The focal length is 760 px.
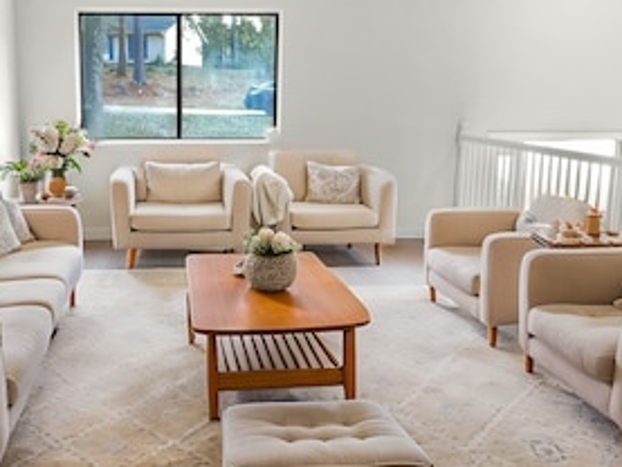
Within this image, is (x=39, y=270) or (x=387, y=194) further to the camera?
(x=387, y=194)

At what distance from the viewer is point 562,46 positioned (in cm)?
754

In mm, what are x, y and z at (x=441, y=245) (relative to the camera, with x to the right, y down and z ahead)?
(826, 78, 5191)

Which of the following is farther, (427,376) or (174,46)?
(174,46)

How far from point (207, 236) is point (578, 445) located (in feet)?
10.8

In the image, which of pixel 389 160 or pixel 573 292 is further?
pixel 389 160

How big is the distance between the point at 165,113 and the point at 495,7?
3209mm

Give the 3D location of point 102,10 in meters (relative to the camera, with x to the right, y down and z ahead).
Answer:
(-1.92, -2.05, 6.78)

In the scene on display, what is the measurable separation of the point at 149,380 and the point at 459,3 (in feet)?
16.5

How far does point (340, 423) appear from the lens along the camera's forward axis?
2580mm

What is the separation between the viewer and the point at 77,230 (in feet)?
15.8

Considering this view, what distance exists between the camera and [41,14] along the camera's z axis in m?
6.64

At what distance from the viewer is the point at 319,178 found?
661cm

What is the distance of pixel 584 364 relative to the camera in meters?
3.37

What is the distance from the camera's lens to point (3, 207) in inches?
173

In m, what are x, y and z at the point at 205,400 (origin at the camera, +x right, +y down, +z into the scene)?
(-0.50, 0.78, 3.56)

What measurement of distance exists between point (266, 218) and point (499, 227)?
1.68m

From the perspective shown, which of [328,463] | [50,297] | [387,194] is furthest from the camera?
[387,194]

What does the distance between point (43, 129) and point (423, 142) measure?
3553 millimetres

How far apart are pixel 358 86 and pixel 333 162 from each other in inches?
35.5

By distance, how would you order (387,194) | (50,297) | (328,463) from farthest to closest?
(387,194)
(50,297)
(328,463)

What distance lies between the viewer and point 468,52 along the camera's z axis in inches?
291

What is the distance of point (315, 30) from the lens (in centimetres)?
713
